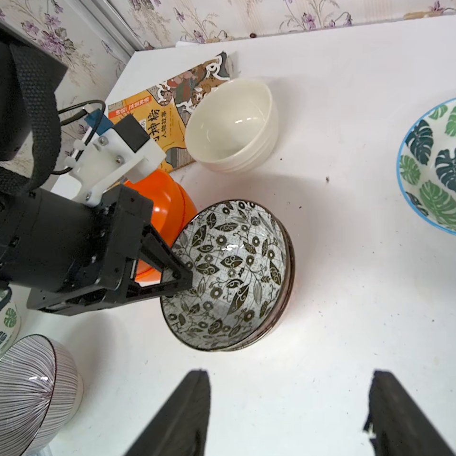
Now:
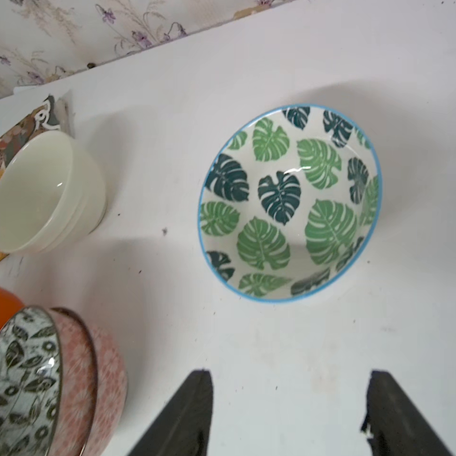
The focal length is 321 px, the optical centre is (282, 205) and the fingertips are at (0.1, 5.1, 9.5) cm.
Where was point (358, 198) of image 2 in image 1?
out of view
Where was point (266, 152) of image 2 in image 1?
[455, 128]
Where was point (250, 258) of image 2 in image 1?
[429, 209]
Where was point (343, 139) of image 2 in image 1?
out of view
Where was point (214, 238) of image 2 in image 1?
[408, 184]
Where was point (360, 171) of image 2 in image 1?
out of view
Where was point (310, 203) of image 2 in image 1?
out of view
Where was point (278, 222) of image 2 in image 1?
[450, 189]
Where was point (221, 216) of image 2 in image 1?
[411, 170]
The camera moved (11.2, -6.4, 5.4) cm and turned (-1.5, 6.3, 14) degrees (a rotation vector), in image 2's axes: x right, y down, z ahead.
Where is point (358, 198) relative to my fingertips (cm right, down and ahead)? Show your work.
Same point in image 1: out of view, so can't triangulate
Depth by eye ≈ 21.0 cm
Right of the camera = (x − centre x) × depth ÷ focal length = (358 − 282) × 21.0 ÷ 321 = 5.0 cm
Down from the camera = (y − centre y) × depth ÷ focal length = (198 − 205) × 21.0 ÷ 321 = -0.5 cm
From the fingertips = (right, down, depth) − fingertips = (5.0, -0.5, 21.0) − (0.1, 5.1, 9.5) = (4.9, -5.6, 11.5) cm
Between the fingers? no
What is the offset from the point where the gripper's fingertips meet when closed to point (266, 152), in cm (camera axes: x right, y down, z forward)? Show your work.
Same point in image 1: (455, 128)
Lens distortion: small
Without the rotation = (455, 128) rotated by (1.5, -6.3, -14) degrees = (390, 89)
Shift in x = 390 − 266 = 124 px
Pixels from centre = 390 − 282 = 108 px
Depth = (focal length × move right − pixels from centre × move ahead) ÷ shift = (321 × 11.2 − 108 × 5.4) ÷ 124 = (3595.2 − 583.2) ÷ 124 = 3012 ÷ 124 = 24.3 cm
Right of the camera ≈ -1.2 cm
Down from the camera ≈ -3.8 cm
From the fingertips = (right, down, depth) − fingertips = (-1.2, -3.8, 24.3) − (0.1, 5.1, 9.5) = (-1.3, -8.9, 14.8) cm
Between the fingers? no
